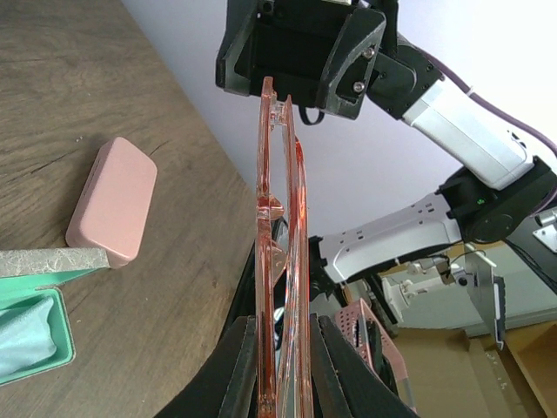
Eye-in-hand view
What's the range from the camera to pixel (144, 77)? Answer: ~59.5 centimetres
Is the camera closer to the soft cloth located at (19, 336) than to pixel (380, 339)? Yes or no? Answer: yes
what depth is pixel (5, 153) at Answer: ~32.1 centimetres
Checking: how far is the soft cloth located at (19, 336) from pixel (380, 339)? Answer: ~79.8 centimetres
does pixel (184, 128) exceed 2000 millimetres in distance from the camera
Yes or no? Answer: no
